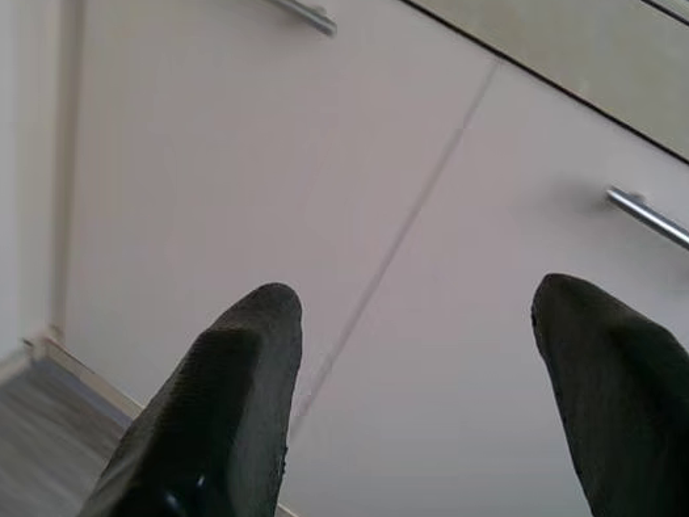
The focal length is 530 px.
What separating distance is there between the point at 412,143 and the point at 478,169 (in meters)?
0.06

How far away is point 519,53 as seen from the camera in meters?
0.40

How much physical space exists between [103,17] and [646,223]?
21.65 inches

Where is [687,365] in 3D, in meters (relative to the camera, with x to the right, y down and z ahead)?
(0.044, 0.014, 0.065)

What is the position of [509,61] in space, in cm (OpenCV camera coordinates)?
(13.0, -15.5, 41.1)

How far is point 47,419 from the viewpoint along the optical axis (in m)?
0.84

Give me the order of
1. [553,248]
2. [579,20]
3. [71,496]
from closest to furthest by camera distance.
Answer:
[579,20] < [553,248] < [71,496]

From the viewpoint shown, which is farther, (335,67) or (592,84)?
(335,67)

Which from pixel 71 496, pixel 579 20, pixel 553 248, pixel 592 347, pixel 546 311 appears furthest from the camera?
pixel 71 496

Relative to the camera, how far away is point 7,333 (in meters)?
0.83

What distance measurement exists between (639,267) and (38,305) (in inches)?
32.86

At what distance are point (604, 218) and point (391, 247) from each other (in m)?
0.20

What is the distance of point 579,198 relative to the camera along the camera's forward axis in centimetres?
43.1

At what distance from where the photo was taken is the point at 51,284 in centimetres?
83.3

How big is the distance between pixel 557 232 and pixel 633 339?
40.9 centimetres

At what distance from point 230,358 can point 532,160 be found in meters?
0.41

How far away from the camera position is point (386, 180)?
0.50 metres

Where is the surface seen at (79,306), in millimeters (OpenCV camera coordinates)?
(-403, 74, 831)

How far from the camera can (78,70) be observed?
1.990 feet

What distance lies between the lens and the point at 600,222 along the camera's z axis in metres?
0.43

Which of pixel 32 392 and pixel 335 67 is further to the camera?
pixel 32 392

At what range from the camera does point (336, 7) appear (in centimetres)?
44.7

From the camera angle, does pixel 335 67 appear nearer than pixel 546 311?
No
